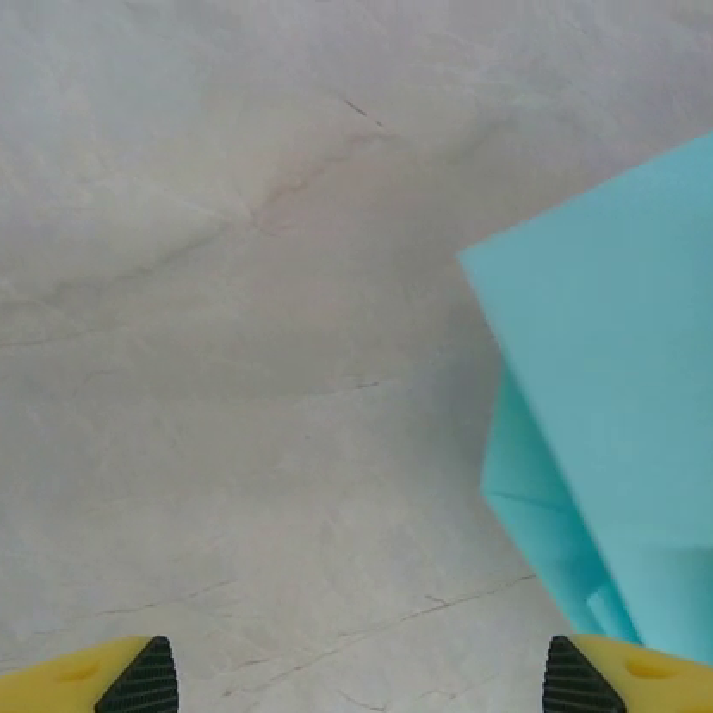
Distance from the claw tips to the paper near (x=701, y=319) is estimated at thirteen centimetres.
